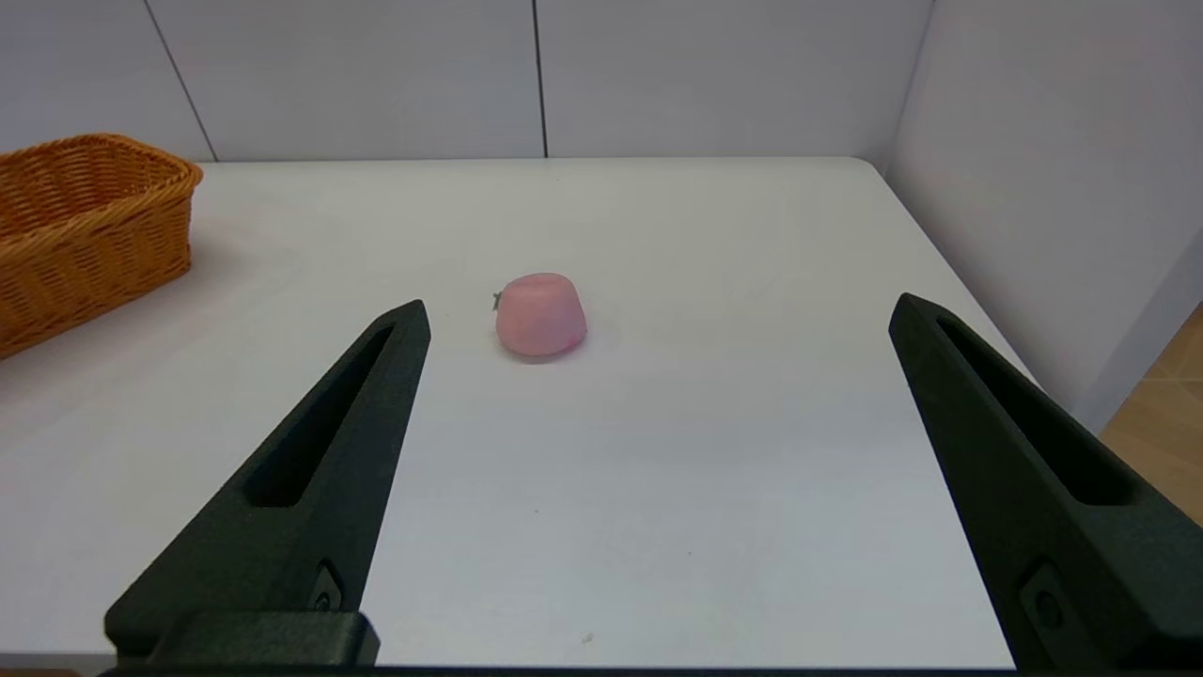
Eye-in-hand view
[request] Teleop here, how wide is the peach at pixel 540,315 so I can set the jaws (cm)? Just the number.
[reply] 6.5
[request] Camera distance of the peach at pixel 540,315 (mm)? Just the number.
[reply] 427
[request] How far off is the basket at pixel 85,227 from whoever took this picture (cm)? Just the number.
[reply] 46.1
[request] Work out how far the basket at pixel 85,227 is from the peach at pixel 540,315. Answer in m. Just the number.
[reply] 0.375
